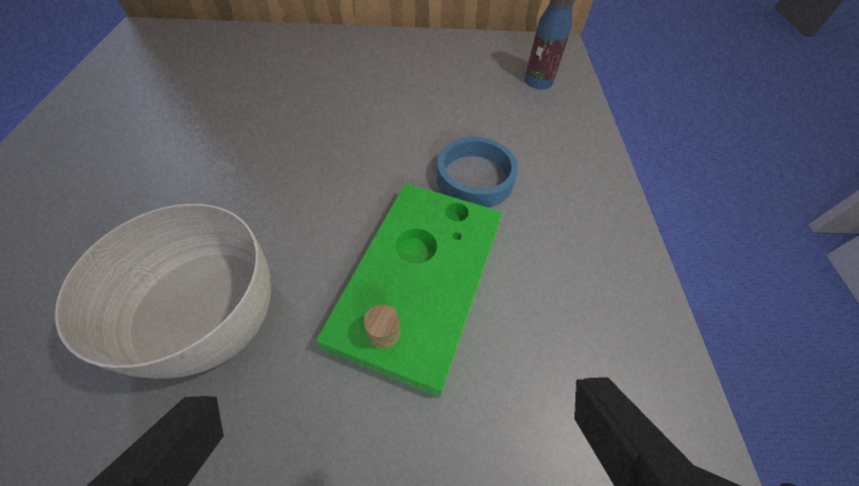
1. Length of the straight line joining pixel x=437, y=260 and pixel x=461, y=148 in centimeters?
16.5
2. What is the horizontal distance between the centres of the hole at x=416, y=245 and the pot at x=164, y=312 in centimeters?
19.8
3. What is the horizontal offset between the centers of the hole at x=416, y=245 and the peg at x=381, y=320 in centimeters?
9.1
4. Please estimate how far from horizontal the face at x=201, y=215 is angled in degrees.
88
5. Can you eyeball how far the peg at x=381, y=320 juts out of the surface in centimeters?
2.6
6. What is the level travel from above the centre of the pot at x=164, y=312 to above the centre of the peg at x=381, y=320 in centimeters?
16.6
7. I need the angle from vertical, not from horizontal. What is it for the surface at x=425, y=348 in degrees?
90
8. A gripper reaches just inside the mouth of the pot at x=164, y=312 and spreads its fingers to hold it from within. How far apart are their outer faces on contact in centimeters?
13.5
